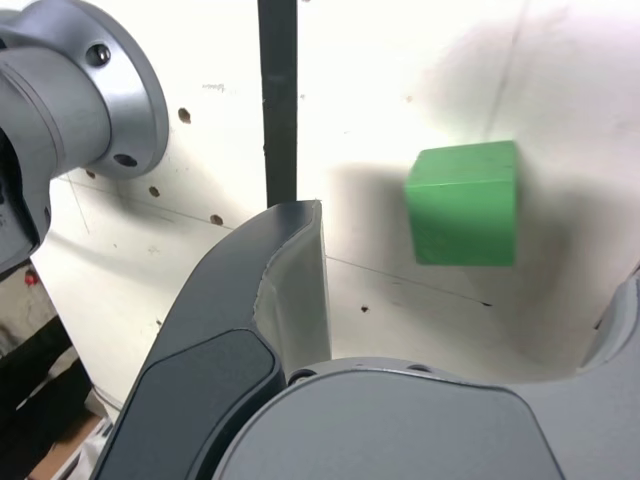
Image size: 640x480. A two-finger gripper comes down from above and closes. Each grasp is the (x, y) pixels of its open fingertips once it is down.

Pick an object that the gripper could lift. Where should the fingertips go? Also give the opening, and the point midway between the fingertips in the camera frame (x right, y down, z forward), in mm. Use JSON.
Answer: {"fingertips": [[398, 196], [544, 190]], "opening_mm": 63, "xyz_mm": [68, -21, 178]}

